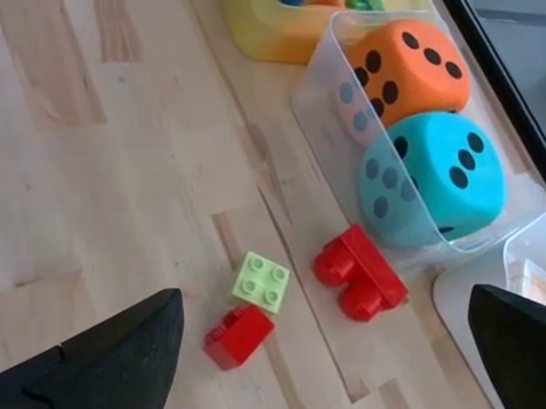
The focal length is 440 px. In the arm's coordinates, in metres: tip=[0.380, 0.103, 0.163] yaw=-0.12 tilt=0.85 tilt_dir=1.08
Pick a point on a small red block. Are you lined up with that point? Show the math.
Small red block: pixel (235, 339)
Where the gripper would land, going straight down: (203, 380)
Gap right in the picture: about 0.011 m
Gap up in the picture: about 0.019 m
Picture right, in the arm's axes = (cos(yaw), sin(yaw)) = (cos(-0.12), sin(-0.12)) = (0.993, -0.120)
Picture up, in the arm's axes = (-sin(yaw), cos(yaw)) = (0.120, 0.993)
Move = gap right * picture right + gap up * picture up = 0.011 * (0.993, -0.120) + 0.019 * (0.120, 0.993) = (0.013, 0.018) m
Target = tip + move = (0.380, 0.103) + (0.013, 0.018) = (0.393, 0.121) m
Distance to move = sqrt(0.013^2 + 0.018^2) = 0.022 m
Lined up (within 0.02 m)? 0.022 >= 0.02, so no
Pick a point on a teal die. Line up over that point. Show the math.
Teal die: pixel (448, 172)
Where the gripper would land, going straight down: (203, 380)
Gap right in the picture: about 0.140 m
Gap up in the picture: about 0.133 m
Picture right, in the arm's axes = (cos(yaw), sin(yaw)) = (cos(-0.12), sin(-0.12)) = (0.993, -0.120)
Picture up, in the arm's axes = (-sin(yaw), cos(yaw)) = (0.120, 0.993)
Move = gap right * picture right + gap up * picture up = 0.140 * (0.993, -0.120) + 0.133 * (0.120, 0.993) = (0.155, 0.115) m
Target = tip + move = (0.380, 0.103) + (0.155, 0.115) = (0.535, 0.218) m
Distance to move = sqrt(0.155^2 + 0.115^2) = 0.193 m
Lined up before the move (within 0.02 m)? 0.193 >= 0.02, so no
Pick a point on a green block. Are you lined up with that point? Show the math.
Green block: pixel (261, 277)
Where the gripper would land, going straight down: (203, 380)
Gap right in the picture: about 0.029 m
Gap up in the picture: about 0.062 m
Picture right, in the arm's axes = (cos(yaw), sin(yaw)) = (cos(-0.12), sin(-0.12)) = (0.993, -0.120)
Picture up, in the arm's axes = (-sin(yaw), cos(yaw)) = (0.120, 0.993)
Move = gap right * picture right + gap up * picture up = 0.029 * (0.993, -0.120) + 0.062 * (0.120, 0.993) = (0.036, 0.058) m
Target = tip + move = (0.380, 0.103) + (0.036, 0.058) = (0.416, 0.161) m
Distance to move = sqrt(0.036^2 + 0.058^2) = 0.068 m
Lined up (within 0.02 m)? 0.068 >= 0.02, so no
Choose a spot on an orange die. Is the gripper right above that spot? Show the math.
Orange die: pixel (406, 60)
Where the gripper would land, going straight down: (203, 380)
Gap right in the picture: about 0.115 m
Gap up in the picture: about 0.222 m
Picture right, in the arm's axes = (cos(yaw), sin(yaw)) = (cos(-0.12), sin(-0.12)) = (0.993, -0.120)
Picture up, in the arm's axes = (-sin(yaw), cos(yaw)) = (0.120, 0.993)
Move = gap right * picture right + gap up * picture up = 0.115 * (0.993, -0.120) + 0.222 * (0.120, 0.993) = (0.141, 0.207) m
Target = tip + move = (0.380, 0.103) + (0.141, 0.207) = (0.521, 0.310) m
Distance to move = sqrt(0.141^2 + 0.207^2) = 0.250 m
Lined up (within 0.02 m)? 0.250 >= 0.02, so no
